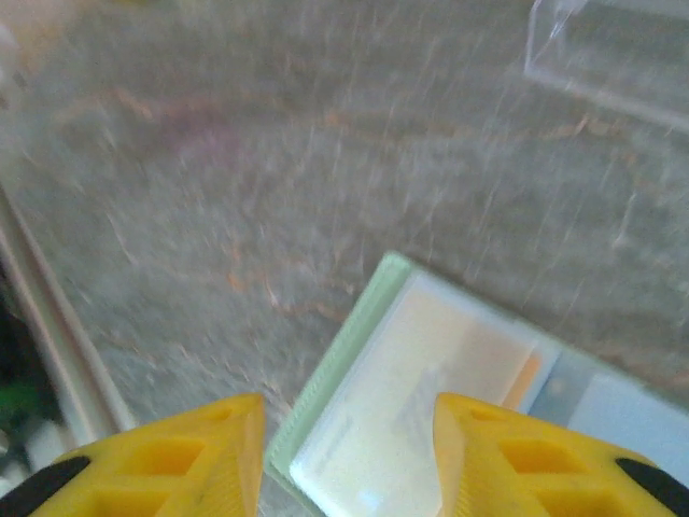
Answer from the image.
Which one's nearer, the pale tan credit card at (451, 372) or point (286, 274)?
Looks like the pale tan credit card at (451, 372).
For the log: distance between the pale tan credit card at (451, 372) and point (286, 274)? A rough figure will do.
Just about 0.09 m.
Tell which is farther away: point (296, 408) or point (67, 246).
It would be point (67, 246).
